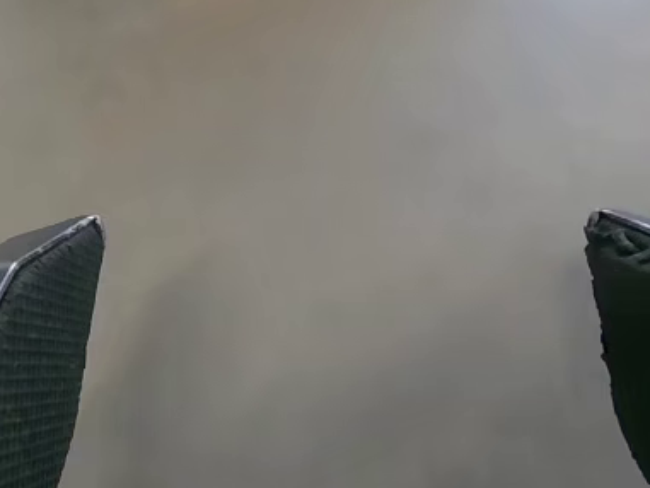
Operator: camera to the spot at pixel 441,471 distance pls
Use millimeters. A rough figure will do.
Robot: 93
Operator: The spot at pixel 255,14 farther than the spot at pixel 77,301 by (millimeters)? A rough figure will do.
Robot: 94
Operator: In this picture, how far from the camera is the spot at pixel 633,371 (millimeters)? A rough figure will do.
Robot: 86
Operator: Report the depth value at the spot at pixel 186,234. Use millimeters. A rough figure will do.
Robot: 131
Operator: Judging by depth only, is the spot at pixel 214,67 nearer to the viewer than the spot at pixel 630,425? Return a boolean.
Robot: False
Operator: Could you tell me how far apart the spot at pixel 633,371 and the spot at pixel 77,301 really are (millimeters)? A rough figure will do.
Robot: 70
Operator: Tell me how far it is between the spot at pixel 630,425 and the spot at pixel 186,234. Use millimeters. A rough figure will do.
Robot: 82
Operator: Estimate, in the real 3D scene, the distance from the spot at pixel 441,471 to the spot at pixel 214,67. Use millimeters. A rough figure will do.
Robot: 113
